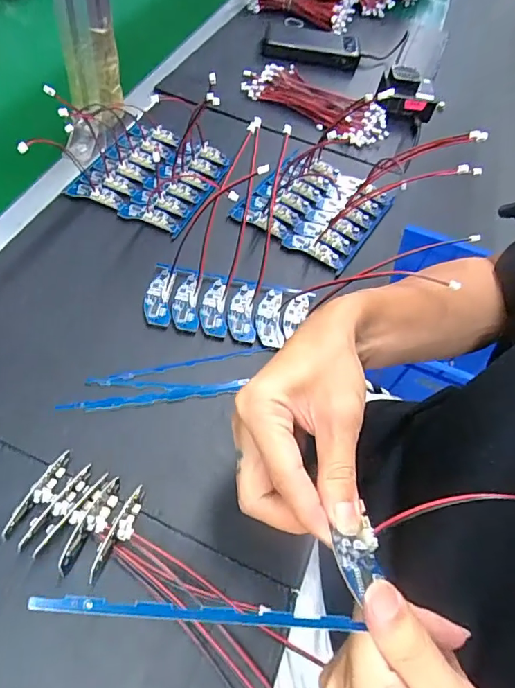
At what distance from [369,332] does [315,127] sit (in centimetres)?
41.3

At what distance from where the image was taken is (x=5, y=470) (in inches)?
13.27

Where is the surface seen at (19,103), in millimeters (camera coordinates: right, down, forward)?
(-443, -448, 804)

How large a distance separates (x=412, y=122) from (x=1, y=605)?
0.714 metres

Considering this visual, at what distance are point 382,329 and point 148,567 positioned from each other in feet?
0.729

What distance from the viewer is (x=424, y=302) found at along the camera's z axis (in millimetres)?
350

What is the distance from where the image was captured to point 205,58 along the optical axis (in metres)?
0.685

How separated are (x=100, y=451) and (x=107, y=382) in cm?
5.9

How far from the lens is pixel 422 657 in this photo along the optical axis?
20.7 centimetres

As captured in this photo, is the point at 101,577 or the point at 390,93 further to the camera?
the point at 390,93

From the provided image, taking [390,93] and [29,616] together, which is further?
[390,93]

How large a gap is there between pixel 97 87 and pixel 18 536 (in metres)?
0.444

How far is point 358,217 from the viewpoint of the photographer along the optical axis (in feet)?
1.697

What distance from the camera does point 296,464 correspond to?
0.805ft

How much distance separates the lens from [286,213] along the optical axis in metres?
0.514

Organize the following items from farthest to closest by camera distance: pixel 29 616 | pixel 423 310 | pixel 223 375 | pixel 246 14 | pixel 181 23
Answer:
pixel 181 23, pixel 246 14, pixel 223 375, pixel 423 310, pixel 29 616

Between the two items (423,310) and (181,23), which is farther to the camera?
(181,23)

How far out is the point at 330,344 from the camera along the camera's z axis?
27.6cm

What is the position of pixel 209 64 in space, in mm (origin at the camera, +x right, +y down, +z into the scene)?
(-75, -434, 680)

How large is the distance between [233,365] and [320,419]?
0.163 metres

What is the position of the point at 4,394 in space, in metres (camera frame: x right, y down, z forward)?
(-0.204, 0.039, 0.368)

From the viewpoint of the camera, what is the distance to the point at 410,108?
646mm

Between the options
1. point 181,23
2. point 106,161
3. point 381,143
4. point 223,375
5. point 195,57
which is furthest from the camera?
point 181,23
